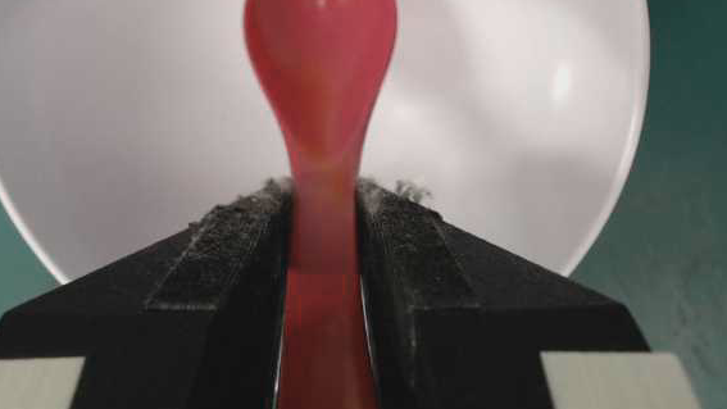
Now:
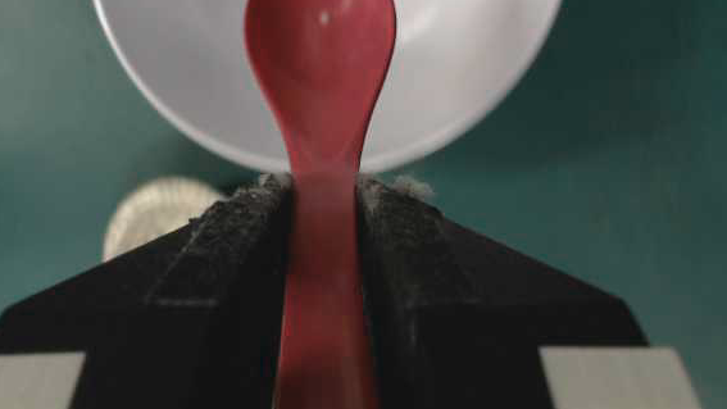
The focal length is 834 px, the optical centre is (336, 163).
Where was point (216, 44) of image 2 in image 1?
[152, 151]
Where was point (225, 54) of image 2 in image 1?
[164, 164]
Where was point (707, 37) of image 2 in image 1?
out of view
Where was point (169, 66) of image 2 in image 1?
[88, 204]
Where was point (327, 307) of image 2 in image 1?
moved
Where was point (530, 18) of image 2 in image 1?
[568, 196]
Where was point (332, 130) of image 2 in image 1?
moved
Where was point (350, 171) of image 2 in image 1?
moved
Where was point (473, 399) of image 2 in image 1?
on the gripper
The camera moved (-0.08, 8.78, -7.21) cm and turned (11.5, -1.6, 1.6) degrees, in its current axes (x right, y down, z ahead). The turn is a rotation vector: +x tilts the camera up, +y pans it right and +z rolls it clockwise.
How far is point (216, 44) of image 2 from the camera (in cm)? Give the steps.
Same point in image 1: (152, 151)
Lens distortion: small
Without the rotation = (152, 151) rotated by (-11.5, 1.6, -1.6) degrees = (175, 325)
Shift in y = 325 − 44 = 281 px
Pixels from centre = 325 − 163 = 162 px
Depth = (focal length × move down − pixels from centre × move ahead) / shift = (834 × 8.78 − 162 × (-7.21)) / 281 = (7322.52 − (-1168.02)) / 281 = 8490.54 / 281 = 30.2 cm
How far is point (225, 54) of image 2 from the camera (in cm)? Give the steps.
Same point in image 1: (164, 164)
Lens distortion: small
Without the rotation = (164, 164) rotated by (-11.5, 1.6, -1.6) degrees = (187, 338)
Shift in y = 338 − 54 = 284 px
Pixels from centre = 338 − 163 = 175 px
Depth = (focal length × move down − pixels from centre × move ahead) / shift = (834 × 8.78 − 175 × (-7.21)) / 284 = (7322.52 − (-1261.75)) / 284 = 8584.27 / 284 = 30.2 cm
